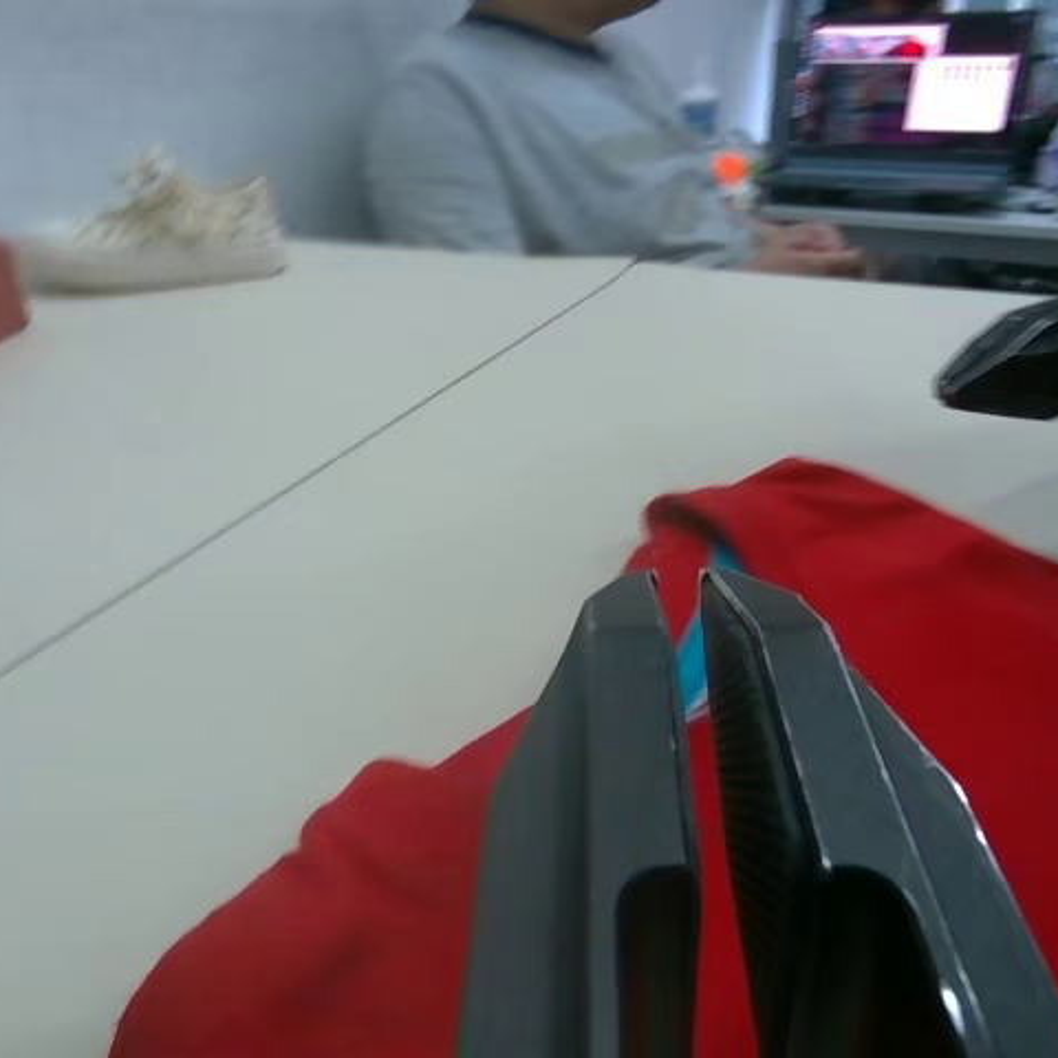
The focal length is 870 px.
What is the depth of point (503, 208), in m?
0.847
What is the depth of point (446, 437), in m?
0.370
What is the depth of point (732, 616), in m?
0.085
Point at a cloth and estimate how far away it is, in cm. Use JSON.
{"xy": [519, 142], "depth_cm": 83.1}
